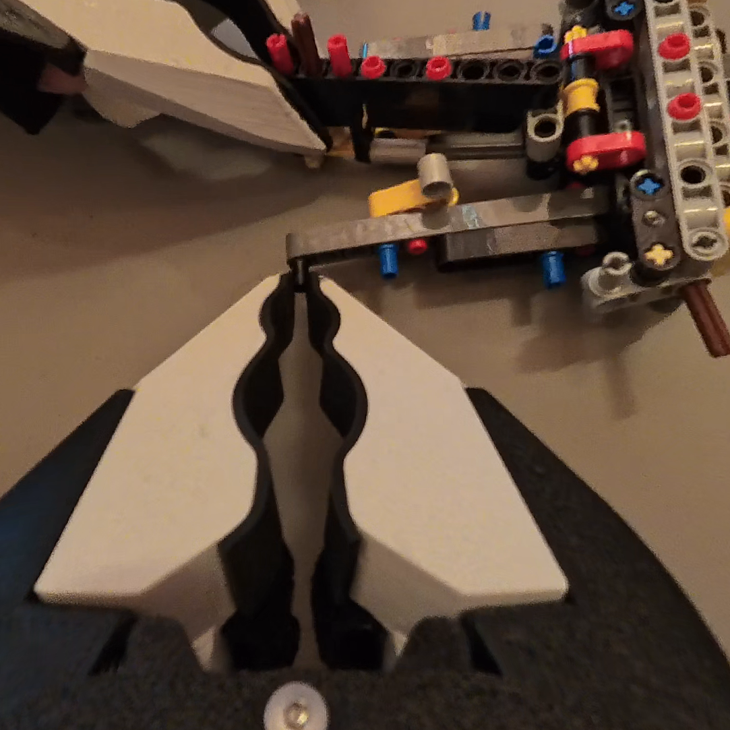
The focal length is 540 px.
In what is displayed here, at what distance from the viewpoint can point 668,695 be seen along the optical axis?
6.0 centimetres

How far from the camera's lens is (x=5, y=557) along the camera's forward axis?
0.064m

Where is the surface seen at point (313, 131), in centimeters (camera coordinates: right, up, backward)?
(-1.5, 6.4, -14.5)

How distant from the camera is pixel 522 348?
0.499 feet

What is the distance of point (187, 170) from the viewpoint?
17.6 cm

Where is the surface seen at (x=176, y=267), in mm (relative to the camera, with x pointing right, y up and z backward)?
(-63, 33, -173)

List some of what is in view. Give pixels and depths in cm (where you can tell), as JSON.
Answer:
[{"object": "small black pin", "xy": [299, 274]}, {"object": "dark grey beam", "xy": [430, 234], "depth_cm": 14.1}, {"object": "assembly", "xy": [668, 116], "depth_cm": 12.0}, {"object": "black beam", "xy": [430, 77], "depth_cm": 12.9}]

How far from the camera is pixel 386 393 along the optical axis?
0.315 feet

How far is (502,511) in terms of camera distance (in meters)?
0.077

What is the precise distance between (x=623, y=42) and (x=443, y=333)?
3.12 inches

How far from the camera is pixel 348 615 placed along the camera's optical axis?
150mm

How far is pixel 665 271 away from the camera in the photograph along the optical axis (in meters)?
0.115
